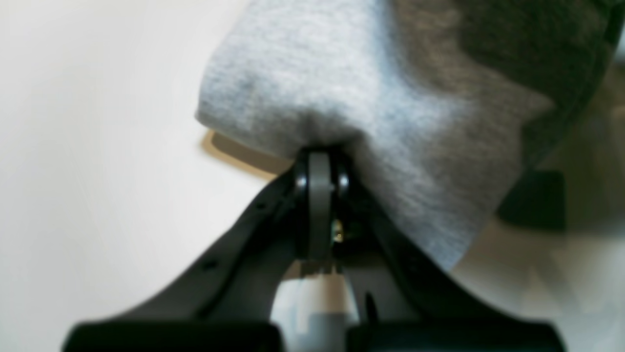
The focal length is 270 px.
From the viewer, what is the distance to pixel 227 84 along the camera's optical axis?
0.105 m

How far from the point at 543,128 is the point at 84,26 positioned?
0.716 ft

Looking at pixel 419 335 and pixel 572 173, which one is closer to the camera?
pixel 419 335

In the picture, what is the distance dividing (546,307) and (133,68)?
22.6 cm

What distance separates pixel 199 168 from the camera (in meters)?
0.129

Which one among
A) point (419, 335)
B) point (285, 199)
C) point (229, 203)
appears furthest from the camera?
point (229, 203)

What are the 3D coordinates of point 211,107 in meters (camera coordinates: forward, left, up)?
(0.107, 0.043, 0.029)

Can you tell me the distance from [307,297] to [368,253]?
2.25 inches

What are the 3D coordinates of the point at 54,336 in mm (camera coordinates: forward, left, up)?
(113, 115, -69)

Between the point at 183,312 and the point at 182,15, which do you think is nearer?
the point at 183,312

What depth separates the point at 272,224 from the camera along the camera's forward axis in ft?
0.260

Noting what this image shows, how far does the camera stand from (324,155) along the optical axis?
0.328 ft

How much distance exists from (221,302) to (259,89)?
0.254 feet

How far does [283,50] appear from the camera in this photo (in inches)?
4.08

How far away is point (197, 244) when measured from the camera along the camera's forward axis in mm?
122

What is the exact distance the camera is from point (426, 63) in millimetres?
111

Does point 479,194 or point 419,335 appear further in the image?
point 479,194

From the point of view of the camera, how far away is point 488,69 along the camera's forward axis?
108 mm

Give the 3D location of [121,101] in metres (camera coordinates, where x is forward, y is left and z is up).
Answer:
(0.132, 0.098, 0.039)

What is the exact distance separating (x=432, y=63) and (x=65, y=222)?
18.1cm

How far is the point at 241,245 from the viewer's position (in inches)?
2.72

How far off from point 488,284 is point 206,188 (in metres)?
0.138

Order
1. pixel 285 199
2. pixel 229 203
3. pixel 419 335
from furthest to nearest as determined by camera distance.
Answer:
pixel 229 203, pixel 285 199, pixel 419 335
